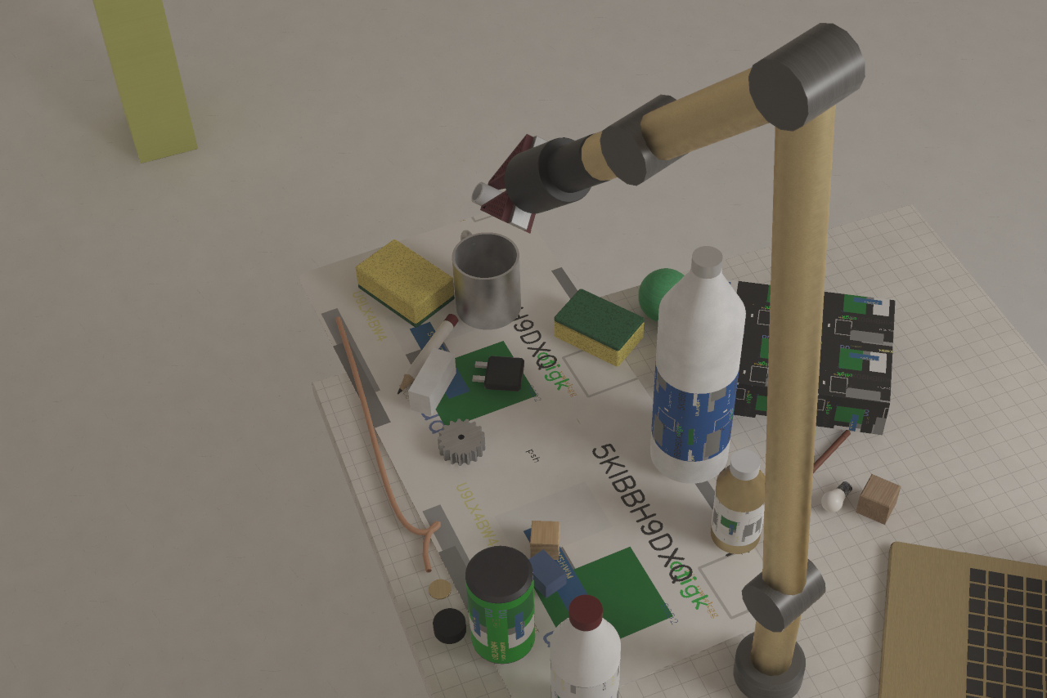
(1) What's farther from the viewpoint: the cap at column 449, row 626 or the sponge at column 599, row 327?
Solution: sponge
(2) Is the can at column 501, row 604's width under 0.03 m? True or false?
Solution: False.
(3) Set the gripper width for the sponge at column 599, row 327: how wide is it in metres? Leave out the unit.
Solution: 0.07
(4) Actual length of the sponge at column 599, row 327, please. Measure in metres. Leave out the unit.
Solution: 0.10
